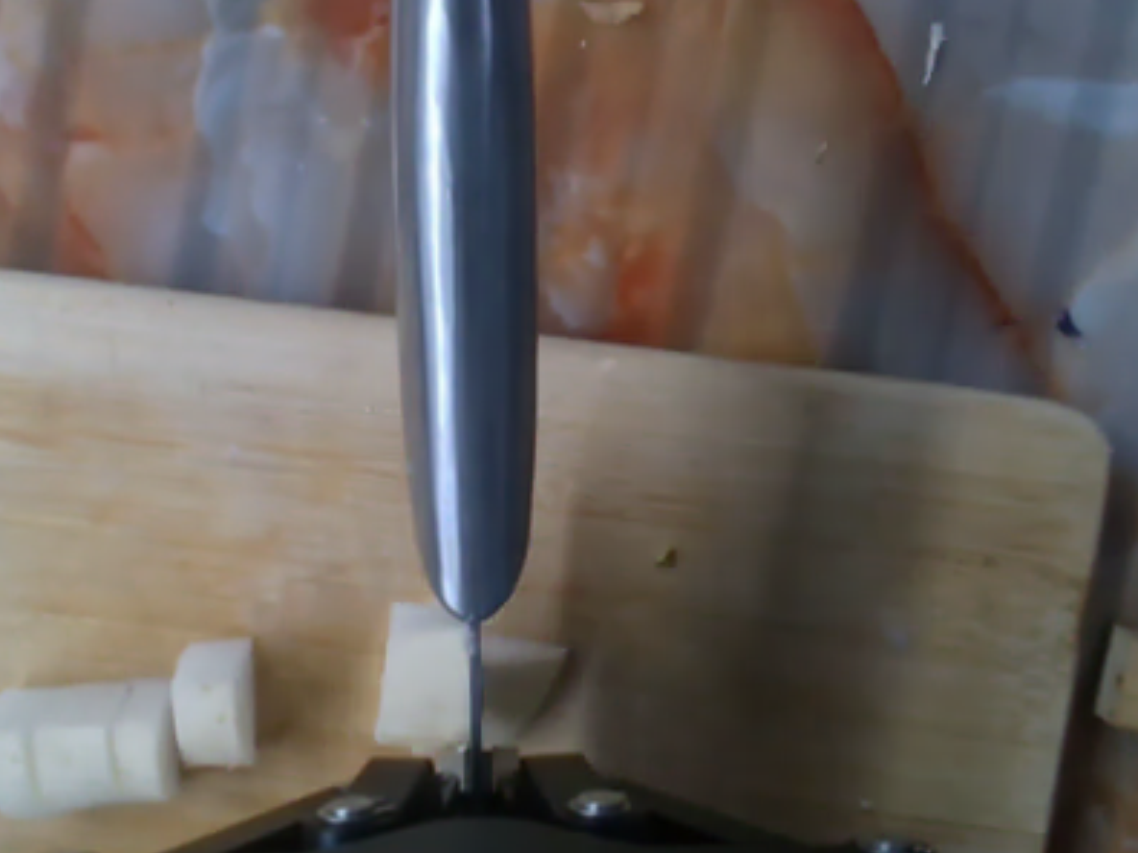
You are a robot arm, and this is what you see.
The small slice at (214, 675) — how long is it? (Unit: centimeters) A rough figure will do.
3 centimeters.
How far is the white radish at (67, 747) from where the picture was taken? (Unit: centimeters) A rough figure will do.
28 centimeters.
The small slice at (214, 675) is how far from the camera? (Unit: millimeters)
284 millimeters.
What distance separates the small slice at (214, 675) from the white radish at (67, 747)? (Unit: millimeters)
34 millimeters.
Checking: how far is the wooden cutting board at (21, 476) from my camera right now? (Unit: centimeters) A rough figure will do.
30 centimeters.
